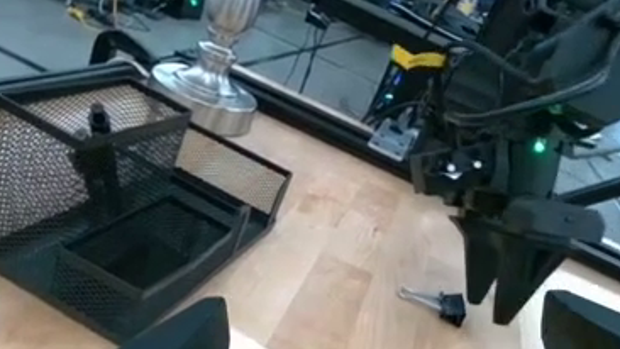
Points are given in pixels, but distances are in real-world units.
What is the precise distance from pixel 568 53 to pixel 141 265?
29.7cm

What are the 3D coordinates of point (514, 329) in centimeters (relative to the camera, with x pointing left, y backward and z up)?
(-18.1, -47.0, -13.7)

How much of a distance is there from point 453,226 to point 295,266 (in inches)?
10.73

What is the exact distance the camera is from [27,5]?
3422mm

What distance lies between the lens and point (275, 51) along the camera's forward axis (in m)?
3.498

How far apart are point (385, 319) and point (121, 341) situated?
0.198 metres

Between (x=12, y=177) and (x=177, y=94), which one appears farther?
(x=177, y=94)

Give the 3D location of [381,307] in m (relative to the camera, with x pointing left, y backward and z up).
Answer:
(-0.057, -0.421, -0.104)

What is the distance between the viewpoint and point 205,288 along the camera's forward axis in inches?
14.22

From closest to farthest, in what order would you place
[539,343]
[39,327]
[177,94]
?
[39,327]
[539,343]
[177,94]

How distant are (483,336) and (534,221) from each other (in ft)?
0.446

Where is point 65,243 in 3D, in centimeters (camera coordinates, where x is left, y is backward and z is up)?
(13.2, -29.8, -3.7)

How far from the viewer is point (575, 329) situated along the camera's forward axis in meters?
0.090

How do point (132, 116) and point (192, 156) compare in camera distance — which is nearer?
point (132, 116)

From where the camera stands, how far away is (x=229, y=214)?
0.390 meters

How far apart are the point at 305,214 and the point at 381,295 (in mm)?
119

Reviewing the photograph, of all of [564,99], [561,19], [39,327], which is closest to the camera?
[39,327]

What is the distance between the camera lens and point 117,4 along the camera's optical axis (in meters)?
3.668

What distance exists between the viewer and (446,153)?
0.408 metres

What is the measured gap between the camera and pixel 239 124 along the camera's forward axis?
637mm

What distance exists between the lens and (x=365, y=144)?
0.731 m

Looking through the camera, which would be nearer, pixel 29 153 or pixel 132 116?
pixel 29 153

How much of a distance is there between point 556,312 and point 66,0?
13.904ft
